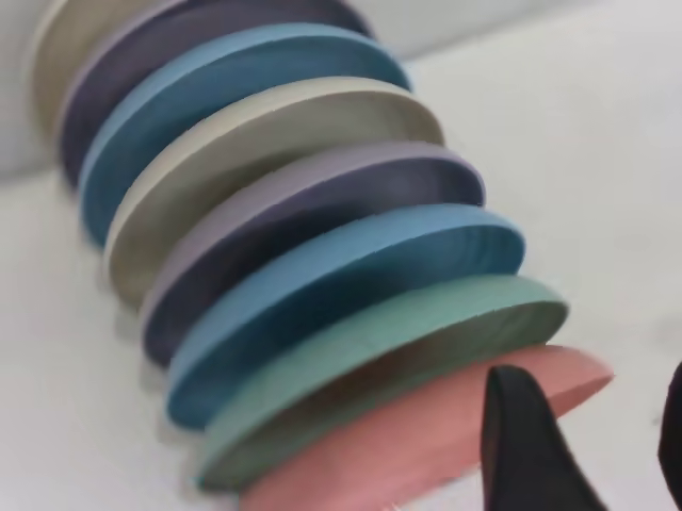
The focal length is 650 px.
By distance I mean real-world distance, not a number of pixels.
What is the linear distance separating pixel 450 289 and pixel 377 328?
3.4 cm

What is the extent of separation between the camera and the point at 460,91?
536mm

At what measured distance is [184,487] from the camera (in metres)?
0.390

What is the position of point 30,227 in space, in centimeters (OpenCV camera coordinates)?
(-21.4, -2.4, 44.3)

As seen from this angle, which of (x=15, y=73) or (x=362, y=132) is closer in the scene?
(x=362, y=132)

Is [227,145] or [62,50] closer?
[227,145]

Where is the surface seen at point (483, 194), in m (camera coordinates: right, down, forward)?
(0.067, -0.034, 0.323)

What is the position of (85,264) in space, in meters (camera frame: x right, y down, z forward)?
(-0.175, 0.001, 0.438)

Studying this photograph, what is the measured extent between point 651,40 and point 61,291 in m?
0.528

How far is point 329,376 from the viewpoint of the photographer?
0.215 meters

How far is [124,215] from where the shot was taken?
0.276m

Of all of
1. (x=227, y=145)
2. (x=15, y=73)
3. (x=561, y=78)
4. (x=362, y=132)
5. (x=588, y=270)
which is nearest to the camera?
(x=227, y=145)

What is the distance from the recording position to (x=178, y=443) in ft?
1.311

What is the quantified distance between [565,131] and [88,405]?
408 millimetres

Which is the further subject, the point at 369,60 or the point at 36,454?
the point at 36,454

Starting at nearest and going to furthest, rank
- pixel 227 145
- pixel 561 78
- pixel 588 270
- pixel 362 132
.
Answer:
1. pixel 227 145
2. pixel 362 132
3. pixel 588 270
4. pixel 561 78

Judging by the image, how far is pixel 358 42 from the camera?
30.5cm

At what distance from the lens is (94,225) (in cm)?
33.0

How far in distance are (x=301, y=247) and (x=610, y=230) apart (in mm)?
340

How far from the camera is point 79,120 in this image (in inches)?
13.24

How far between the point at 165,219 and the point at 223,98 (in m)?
0.060

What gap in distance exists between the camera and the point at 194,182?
0.908 ft

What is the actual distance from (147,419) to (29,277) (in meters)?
0.125
